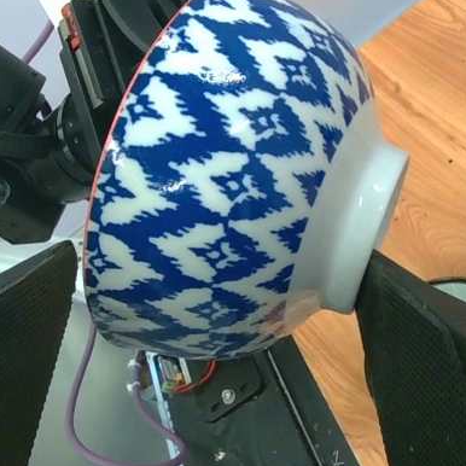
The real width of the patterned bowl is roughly 6.8cm.
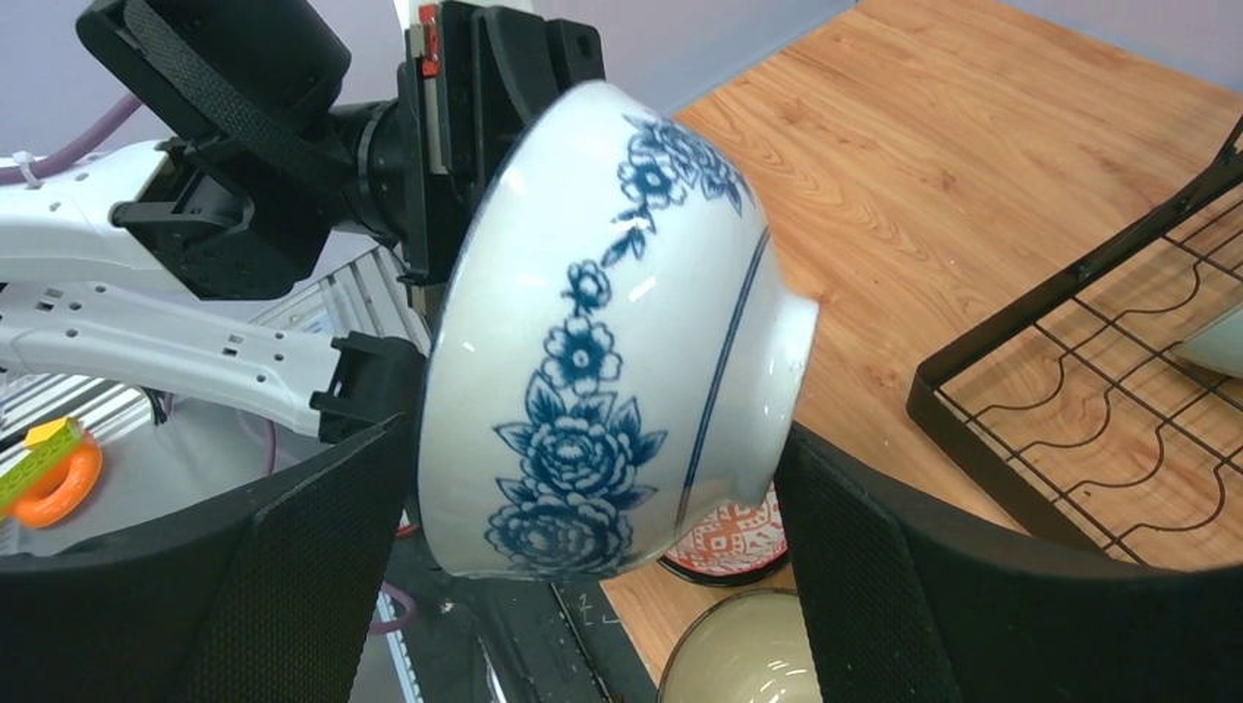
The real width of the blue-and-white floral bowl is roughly 6.4cm.
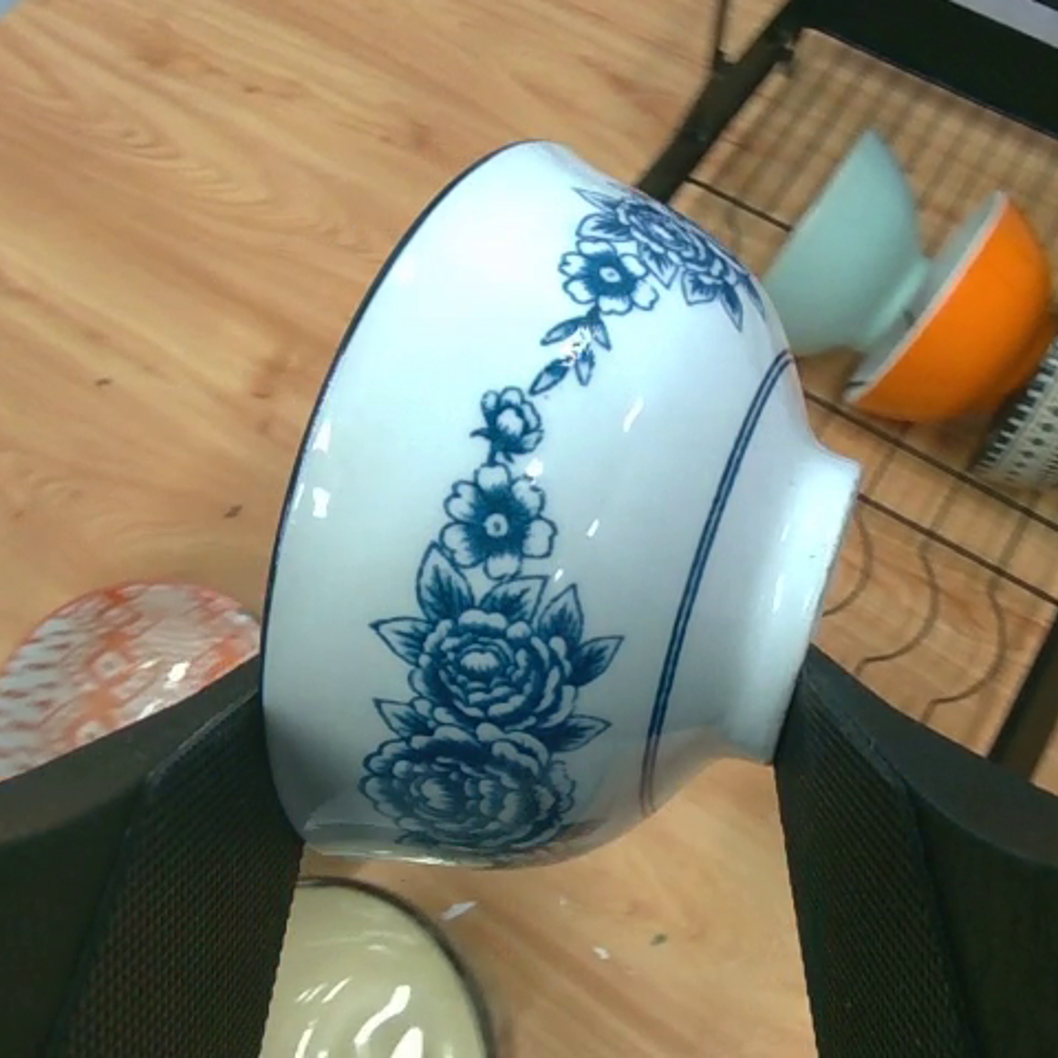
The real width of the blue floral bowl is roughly 6.6cm.
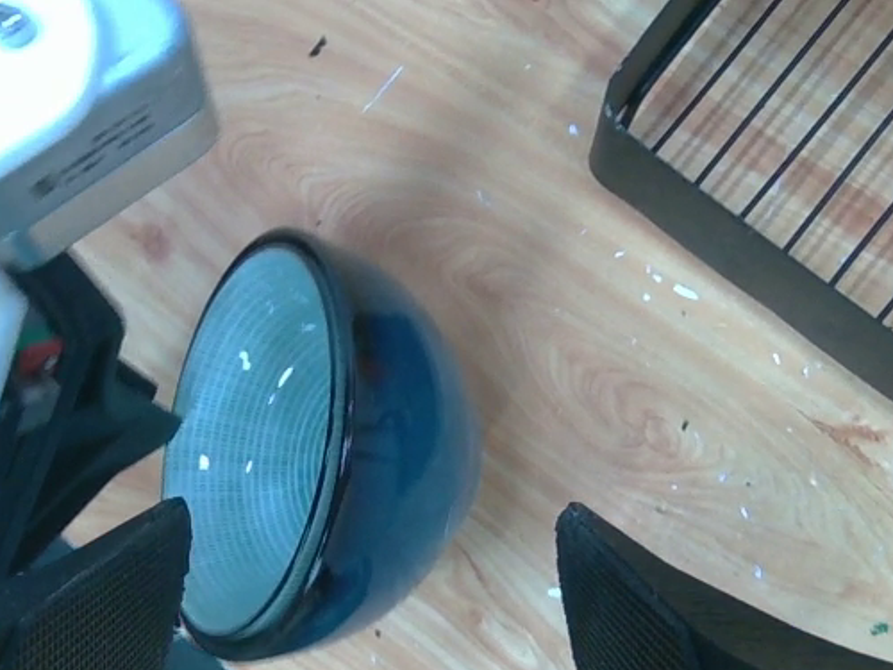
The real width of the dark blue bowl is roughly 10.0cm.
